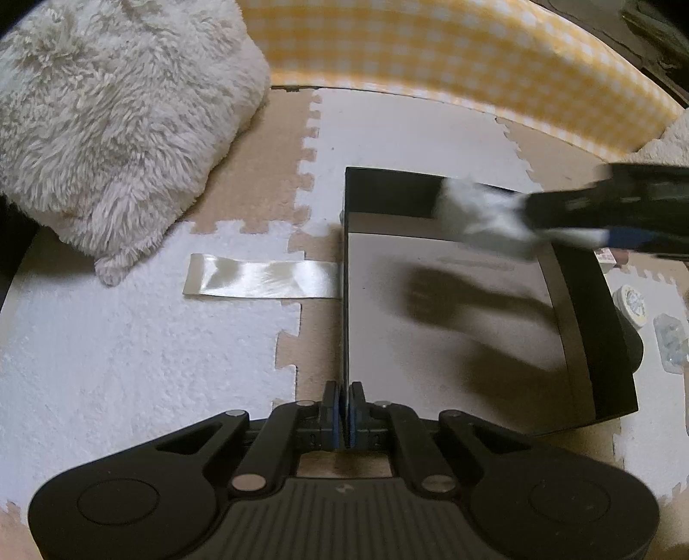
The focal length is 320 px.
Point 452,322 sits 22.8 centimetres from the camera.
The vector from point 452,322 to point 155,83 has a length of 29.4 centimetres.
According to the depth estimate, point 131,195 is 19.2 centimetres from the camera.
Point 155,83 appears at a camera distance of 16.4 centimetres.
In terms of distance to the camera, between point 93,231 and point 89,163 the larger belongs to point 93,231.
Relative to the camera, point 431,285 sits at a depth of 24.1 centimetres.
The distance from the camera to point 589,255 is 19.6 centimetres.
